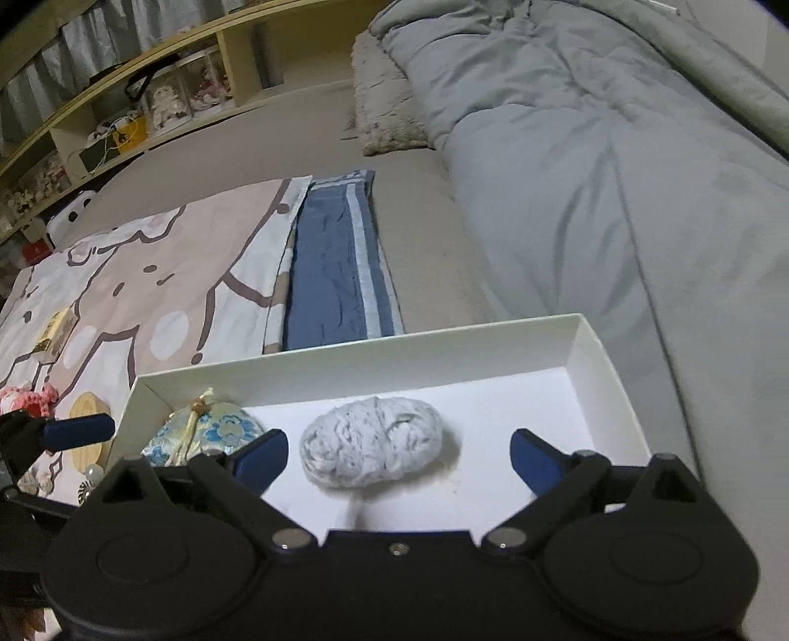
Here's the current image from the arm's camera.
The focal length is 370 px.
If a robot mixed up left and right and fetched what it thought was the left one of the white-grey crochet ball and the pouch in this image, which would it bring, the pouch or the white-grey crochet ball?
the white-grey crochet ball
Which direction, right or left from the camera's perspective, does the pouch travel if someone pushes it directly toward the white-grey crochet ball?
right
